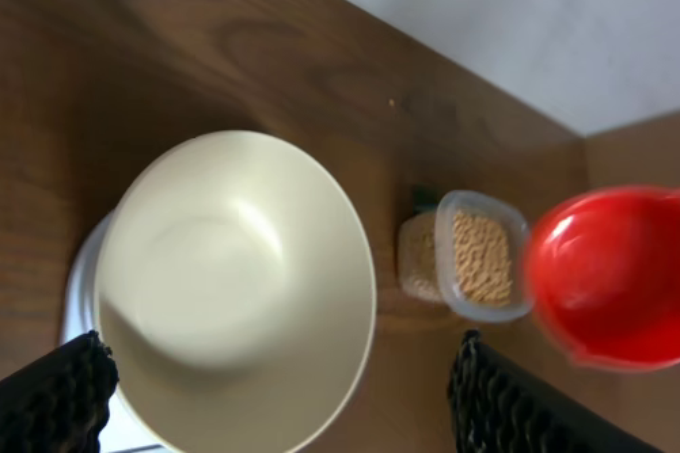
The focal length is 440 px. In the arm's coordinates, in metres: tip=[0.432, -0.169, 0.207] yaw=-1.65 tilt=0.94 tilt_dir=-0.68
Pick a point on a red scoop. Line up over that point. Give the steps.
Red scoop: pixel (622, 251)
Where the gripper would land: (61, 343)
Gap right in the image ≈ 0.130 m
Gap up in the image ≈ 0.036 m
Image right, in the arm's axes = (cos(yaw), sin(yaw)) = (cos(-1.65), sin(-1.65)) = (-0.079, -0.997)
Image up, in the arm's axes = (-sin(yaw), cos(yaw)) = (0.997, -0.079)
Move = gap right × image right + gap up × image up = 0.130 × (-0.079, -0.997) + 0.036 × (0.997, -0.079) = (0.026, -0.132) m
New position = tip + move = (0.432, -0.169) + (0.026, -0.132) = (0.458, -0.301) m
Distance to move = √(0.026² + (-0.132)²) = 0.135 m
Already lined up (within 0.02 m)? 0.135 ≥ 0.02, so no
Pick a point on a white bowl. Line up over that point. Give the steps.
White bowl: pixel (235, 282)
Where the gripper would land: (61, 343)
Gap right in the image ≈ 0.094 m
Gap up in the image ≈ 0.040 m
Image right, in the arm's axes = (cos(yaw), sin(yaw)) = (cos(-1.65), sin(-1.65)) = (-0.079, -0.997)
Image up, in the arm's axes = (-sin(yaw), cos(yaw)) = (0.997, -0.079)
Move = gap right × image right + gap up × image up = 0.094 × (-0.079, -0.997) + 0.040 × (0.997, -0.079) = (0.032, -0.097) m
New position = tip + move = (0.432, -0.169) + (0.032, -0.097) = (0.464, -0.266) m
Distance to move = √(0.032² + (-0.097)²) = 0.102 m
Already lined up (within 0.02 m)? 0.102 ≥ 0.02, so no
